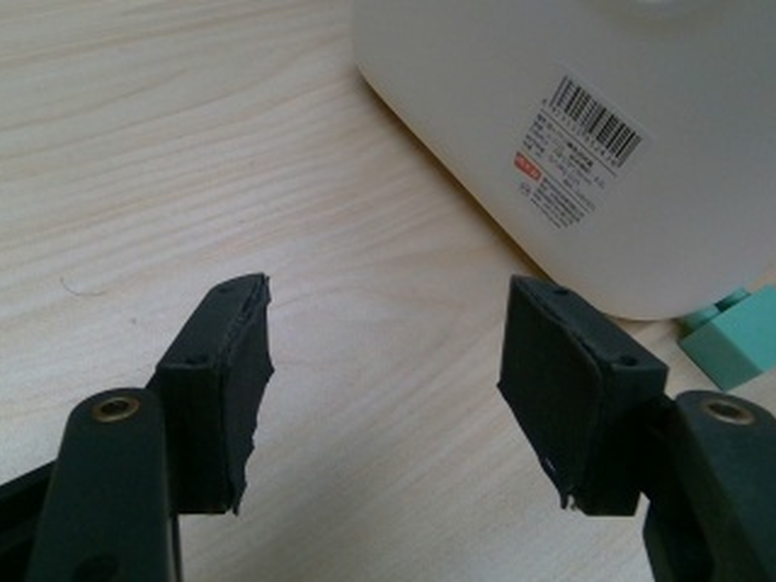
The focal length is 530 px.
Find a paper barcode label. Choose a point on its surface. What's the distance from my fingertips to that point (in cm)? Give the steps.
Where the fingertips would meet: pixel (388, 326), depth ≈ 11.4 cm
Paper barcode label: pixel (580, 144), depth ≈ 13.0 cm
Forward = object depth − fingertip depth = 13.0 − 11.4 = 1.6 cm
Right of the fingertips ≈ 4.9 cm
Down from the fingertips ≈ -4.4 cm
Straight-line distance = √(forward² + right² + down²) = √(1.6² + 4.9² + (-4.4)²) = 6.8 cm
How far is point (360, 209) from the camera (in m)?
0.181
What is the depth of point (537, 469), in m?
0.138
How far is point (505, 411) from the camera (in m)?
0.147
